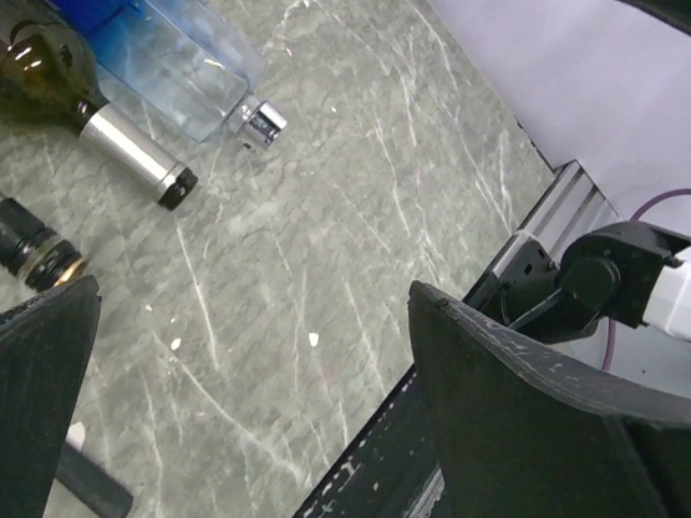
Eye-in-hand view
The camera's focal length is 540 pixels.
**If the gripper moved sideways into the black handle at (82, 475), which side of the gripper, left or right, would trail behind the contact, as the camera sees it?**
right

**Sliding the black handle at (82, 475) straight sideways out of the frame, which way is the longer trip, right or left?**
right

